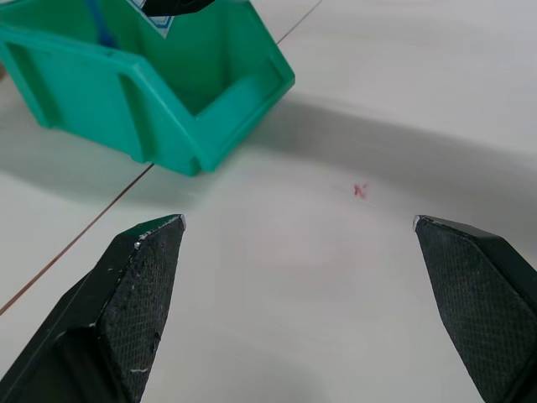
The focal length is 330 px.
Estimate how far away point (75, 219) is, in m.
0.186
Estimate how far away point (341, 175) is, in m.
0.213
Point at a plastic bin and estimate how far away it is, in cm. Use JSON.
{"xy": [174, 101], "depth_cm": 17.0}
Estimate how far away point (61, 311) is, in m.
0.058
